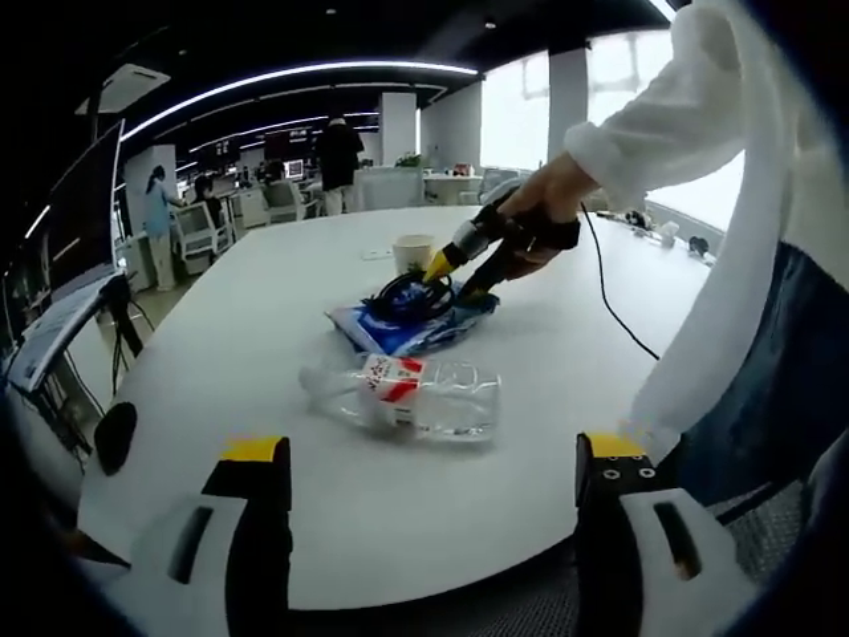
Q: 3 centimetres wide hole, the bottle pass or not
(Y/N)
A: N
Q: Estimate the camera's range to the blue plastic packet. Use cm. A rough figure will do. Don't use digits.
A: twenty-nine centimetres
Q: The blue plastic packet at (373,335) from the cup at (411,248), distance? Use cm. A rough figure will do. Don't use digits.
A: seventeen centimetres
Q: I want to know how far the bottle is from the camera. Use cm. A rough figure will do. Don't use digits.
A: twenty centimetres
